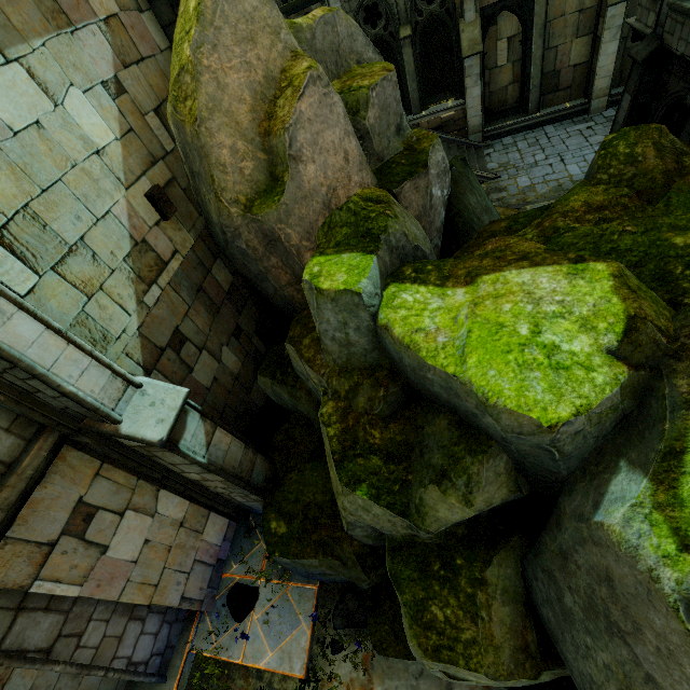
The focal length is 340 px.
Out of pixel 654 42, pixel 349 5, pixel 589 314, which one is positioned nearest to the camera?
pixel 589 314

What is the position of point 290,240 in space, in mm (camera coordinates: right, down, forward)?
(-855, -1634, 5418)

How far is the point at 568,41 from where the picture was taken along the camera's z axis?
1695 cm

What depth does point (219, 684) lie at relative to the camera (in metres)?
5.69

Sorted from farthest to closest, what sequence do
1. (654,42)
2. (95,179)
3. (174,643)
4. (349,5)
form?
(349,5) > (654,42) > (174,643) > (95,179)

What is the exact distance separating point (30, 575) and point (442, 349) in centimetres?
523

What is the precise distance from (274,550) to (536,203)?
54.3ft

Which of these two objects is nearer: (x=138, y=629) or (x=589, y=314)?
(x=589, y=314)

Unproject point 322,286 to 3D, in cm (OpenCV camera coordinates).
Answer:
(-26, -70, 411)

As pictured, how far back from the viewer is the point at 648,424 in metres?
2.95

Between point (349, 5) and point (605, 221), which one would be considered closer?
point (605, 221)

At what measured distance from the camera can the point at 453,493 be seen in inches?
138

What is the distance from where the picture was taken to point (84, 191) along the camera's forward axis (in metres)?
4.95

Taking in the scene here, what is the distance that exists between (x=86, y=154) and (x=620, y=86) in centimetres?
2477

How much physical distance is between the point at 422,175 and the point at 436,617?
268 inches

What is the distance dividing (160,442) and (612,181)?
742 cm

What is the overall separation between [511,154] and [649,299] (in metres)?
18.9

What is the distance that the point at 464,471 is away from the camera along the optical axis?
11.3 ft

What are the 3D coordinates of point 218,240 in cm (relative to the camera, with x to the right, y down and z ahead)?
(-234, -192, 637)

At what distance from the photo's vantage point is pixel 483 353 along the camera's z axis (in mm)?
3146

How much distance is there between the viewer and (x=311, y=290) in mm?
4227

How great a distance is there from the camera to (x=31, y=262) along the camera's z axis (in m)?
4.24

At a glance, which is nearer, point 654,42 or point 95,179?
point 95,179
